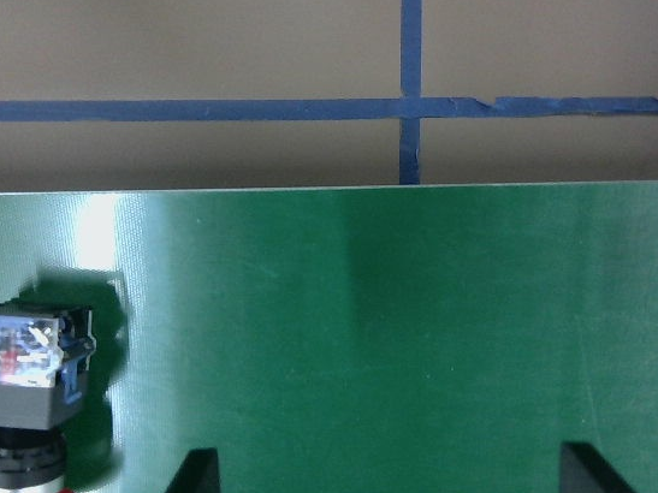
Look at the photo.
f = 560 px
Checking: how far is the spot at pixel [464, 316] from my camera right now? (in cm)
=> Approximately 21.4 centimeters.
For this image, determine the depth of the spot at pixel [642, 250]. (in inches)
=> Approximately 8.3 inches.
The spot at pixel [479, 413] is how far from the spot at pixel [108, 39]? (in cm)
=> Approximately 24.4 centimeters.
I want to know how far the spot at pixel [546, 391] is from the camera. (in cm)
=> Approximately 21.4 centimeters.
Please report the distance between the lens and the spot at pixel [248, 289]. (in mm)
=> Approximately 217 millimeters.
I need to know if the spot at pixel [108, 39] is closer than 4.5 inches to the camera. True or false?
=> False.
